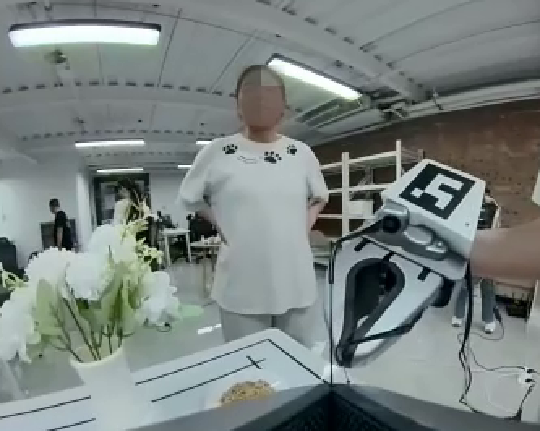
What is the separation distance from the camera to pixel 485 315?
1540mm

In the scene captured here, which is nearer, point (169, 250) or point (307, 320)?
point (307, 320)

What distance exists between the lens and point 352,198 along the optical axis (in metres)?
3.969

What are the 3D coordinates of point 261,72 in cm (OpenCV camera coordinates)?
(-4.3, -50.2, 83.2)

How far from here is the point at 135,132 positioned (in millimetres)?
4820

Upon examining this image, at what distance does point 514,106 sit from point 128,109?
5567 mm

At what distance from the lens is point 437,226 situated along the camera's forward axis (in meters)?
0.170

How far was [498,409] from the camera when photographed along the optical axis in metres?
0.709

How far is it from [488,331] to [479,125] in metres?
2.725

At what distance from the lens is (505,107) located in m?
2.225

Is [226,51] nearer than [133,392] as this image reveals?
No

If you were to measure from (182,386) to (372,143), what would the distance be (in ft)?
14.672

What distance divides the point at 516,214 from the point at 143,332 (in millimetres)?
4573

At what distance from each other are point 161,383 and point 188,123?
195.34 inches

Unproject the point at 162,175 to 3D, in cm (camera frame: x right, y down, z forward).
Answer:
(-254.9, -97.9, 589.8)

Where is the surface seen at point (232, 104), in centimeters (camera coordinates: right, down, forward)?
(-62.3, -176.0, 389.6)

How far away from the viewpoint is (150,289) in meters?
0.223

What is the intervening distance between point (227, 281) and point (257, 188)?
337mm

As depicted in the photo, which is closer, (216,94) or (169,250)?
(216,94)

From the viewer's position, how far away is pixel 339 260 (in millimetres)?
203

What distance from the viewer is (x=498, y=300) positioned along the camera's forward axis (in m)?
1.944

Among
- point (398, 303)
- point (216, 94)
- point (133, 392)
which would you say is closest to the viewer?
point (398, 303)

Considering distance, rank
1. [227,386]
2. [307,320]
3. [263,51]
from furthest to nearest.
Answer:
[263,51] → [307,320] → [227,386]
